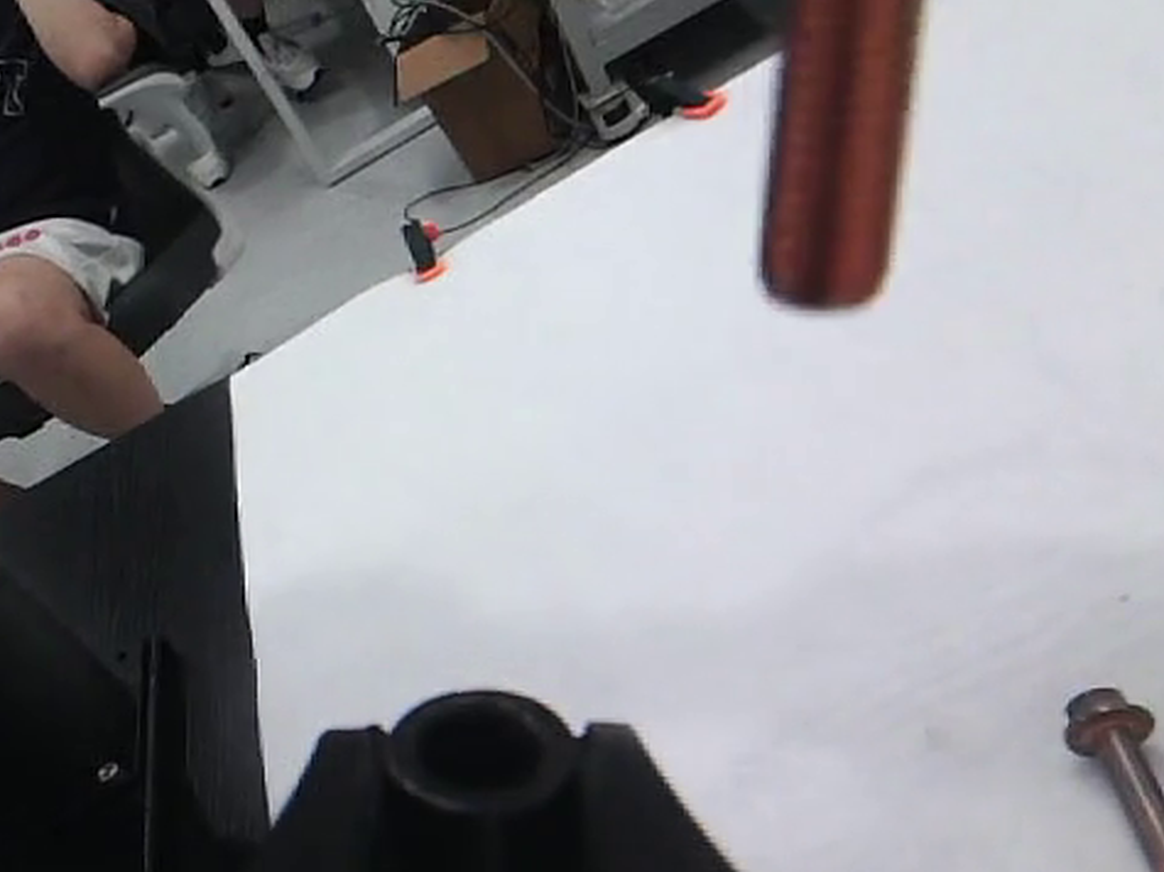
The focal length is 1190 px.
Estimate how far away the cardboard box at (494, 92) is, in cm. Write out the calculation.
True size ≈ 29.2 cm
Edges: (451, 25), (538, 158)
Size in the image = √((538 − 451)² + (158 − 25)²) = 159 px
Depth = focal length × true size ÷ size in the image = 1190 × 29.2 ÷ 159 = 218.5 cm
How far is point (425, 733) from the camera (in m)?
0.110
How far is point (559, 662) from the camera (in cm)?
40.7
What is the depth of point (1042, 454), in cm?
37.4
